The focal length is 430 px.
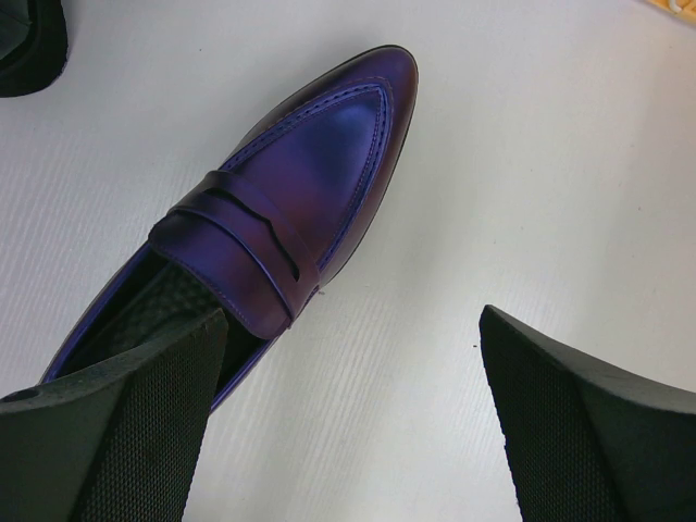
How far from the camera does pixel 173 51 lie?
0.26 metres

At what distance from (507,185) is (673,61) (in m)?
0.19

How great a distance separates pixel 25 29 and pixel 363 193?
0.629 ft

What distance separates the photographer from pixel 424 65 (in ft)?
0.99

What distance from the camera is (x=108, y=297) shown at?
7.60 inches

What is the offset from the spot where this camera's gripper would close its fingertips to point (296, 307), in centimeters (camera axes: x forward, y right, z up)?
(7.7, -2.9, -0.5)

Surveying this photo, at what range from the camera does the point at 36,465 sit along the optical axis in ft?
0.20

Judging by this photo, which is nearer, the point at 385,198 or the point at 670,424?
the point at 670,424

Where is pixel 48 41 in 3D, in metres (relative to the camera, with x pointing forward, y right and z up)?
(0.230, -0.167, 0.120)

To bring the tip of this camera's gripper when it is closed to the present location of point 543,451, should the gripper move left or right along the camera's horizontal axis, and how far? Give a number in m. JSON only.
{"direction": "right", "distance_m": 0.045}

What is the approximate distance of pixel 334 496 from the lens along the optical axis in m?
0.32

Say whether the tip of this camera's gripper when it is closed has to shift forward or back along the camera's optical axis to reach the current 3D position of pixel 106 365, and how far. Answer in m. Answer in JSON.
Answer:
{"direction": "back", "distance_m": 0.055}

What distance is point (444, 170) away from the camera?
313 millimetres

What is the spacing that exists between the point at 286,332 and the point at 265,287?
0.317ft

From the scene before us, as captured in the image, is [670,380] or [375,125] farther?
[670,380]

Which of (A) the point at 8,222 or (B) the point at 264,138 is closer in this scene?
(B) the point at 264,138

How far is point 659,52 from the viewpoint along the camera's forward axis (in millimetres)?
350

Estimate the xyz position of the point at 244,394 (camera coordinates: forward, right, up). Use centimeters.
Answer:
(29.3, -7.6, -9.0)

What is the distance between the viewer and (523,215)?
0.33 meters

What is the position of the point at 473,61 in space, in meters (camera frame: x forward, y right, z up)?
(0.312, 0.088, 0.148)

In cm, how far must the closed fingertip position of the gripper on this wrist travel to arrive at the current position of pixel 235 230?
8.0

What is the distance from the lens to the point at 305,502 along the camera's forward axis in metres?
0.31

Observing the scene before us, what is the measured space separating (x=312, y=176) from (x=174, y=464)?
161 mm

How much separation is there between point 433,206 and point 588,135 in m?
0.15

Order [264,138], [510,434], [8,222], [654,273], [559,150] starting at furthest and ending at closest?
[654,273], [559,150], [8,222], [264,138], [510,434]

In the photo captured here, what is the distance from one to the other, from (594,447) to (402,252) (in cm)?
23.9

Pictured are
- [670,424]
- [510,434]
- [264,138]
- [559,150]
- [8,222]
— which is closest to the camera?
[670,424]
